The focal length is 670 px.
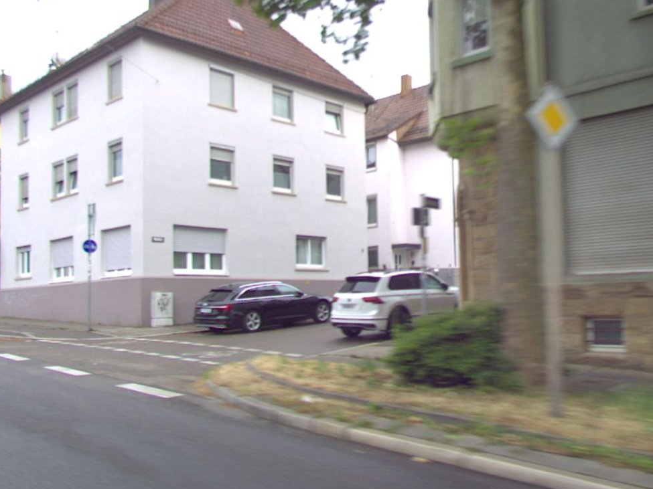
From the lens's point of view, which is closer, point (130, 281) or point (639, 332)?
point (639, 332)

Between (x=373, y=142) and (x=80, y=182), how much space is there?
15.8 meters

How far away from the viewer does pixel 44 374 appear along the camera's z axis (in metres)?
11.1

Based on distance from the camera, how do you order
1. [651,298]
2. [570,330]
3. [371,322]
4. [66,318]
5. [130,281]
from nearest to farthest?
[570,330] → [651,298] → [371,322] → [130,281] → [66,318]

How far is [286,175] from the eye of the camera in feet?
95.7

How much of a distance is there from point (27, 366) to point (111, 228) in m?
12.2

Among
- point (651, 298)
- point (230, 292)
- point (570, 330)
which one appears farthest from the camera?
point (230, 292)

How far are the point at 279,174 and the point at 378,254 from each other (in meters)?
8.67

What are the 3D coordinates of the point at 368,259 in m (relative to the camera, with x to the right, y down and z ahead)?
(1.90, 0.64, 29.56)

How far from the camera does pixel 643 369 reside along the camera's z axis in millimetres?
10276

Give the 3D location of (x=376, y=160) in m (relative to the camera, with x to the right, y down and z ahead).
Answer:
(2.82, -4.41, 36.22)

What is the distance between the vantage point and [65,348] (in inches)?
662

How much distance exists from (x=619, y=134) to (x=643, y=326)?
10.5ft

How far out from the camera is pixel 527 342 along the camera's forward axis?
6.26 meters

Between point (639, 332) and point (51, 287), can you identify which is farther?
point (51, 287)

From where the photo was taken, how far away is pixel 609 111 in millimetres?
10971

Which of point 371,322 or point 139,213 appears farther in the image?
point 139,213

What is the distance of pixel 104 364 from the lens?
12693mm

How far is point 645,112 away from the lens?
1068cm

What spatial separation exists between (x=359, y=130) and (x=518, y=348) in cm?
2427

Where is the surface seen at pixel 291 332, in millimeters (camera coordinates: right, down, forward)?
(-1022, 2592, 20359)

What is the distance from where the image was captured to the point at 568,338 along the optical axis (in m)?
5.35

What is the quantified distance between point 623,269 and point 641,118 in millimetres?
2484
